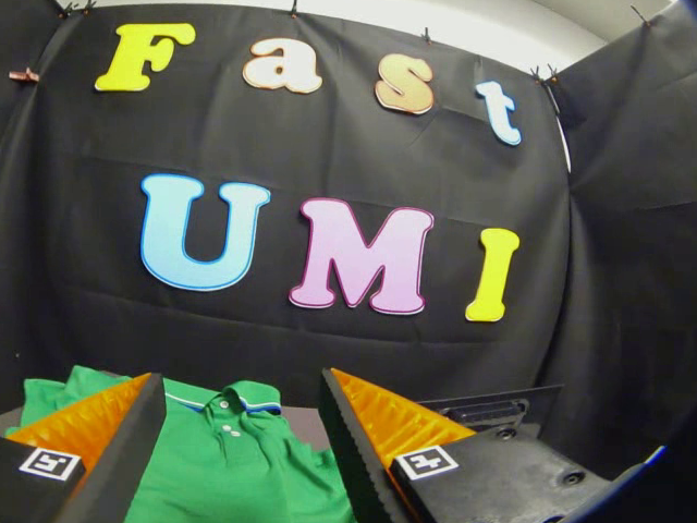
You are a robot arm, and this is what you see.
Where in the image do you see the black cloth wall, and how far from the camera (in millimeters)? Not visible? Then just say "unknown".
304,341, 951mm
